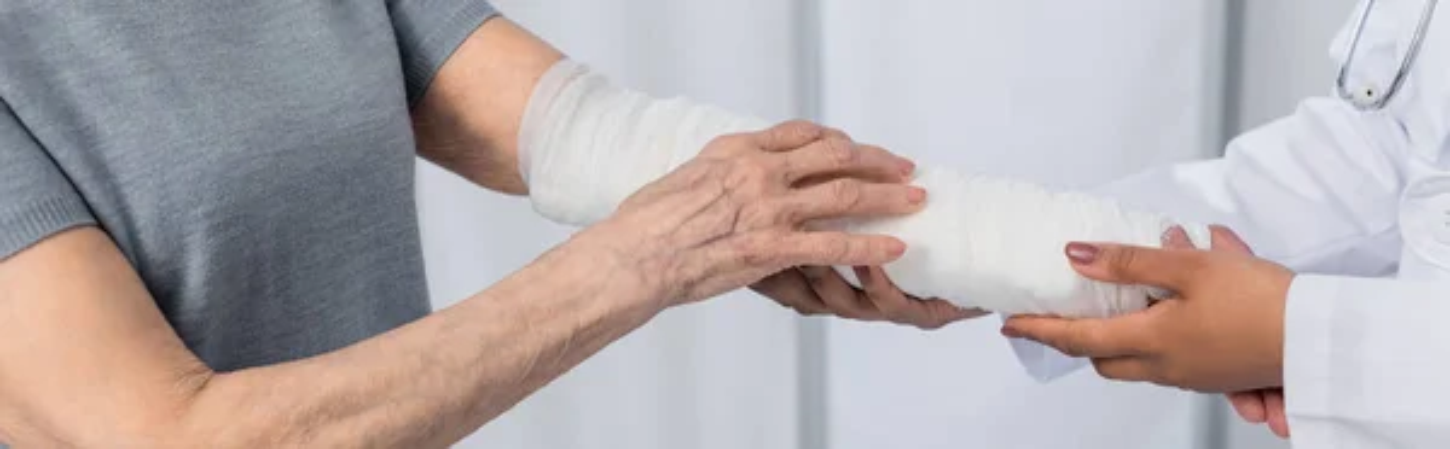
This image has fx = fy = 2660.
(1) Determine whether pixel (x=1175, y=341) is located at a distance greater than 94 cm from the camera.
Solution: Yes
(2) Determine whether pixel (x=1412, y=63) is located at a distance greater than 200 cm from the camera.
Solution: No
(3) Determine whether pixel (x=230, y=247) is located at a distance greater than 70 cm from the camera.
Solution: Yes
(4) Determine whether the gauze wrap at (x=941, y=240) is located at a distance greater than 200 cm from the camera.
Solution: No
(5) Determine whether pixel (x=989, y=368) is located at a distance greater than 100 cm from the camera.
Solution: Yes
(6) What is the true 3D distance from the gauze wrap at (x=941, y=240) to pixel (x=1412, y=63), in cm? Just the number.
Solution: 26.0
